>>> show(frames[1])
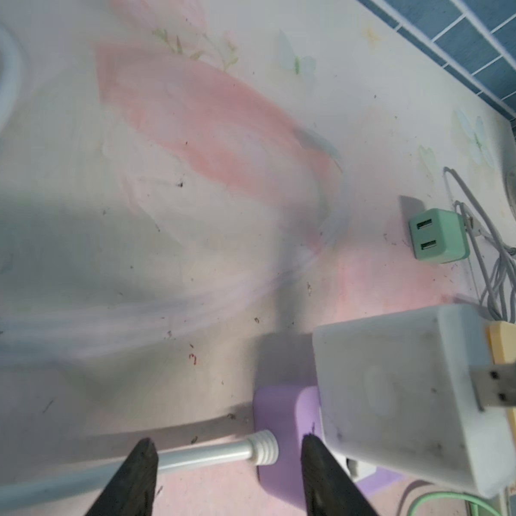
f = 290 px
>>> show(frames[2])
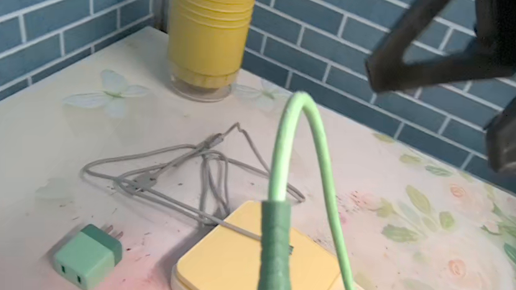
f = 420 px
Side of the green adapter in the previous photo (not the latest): right.
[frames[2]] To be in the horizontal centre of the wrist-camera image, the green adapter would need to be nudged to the right.
